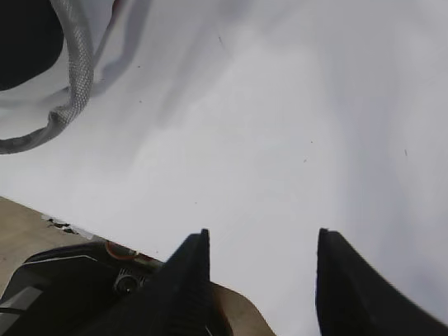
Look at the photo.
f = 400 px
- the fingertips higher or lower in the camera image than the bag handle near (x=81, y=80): lower
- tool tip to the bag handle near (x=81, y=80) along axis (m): 0.194
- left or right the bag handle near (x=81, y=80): left
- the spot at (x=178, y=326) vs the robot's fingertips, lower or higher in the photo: lower
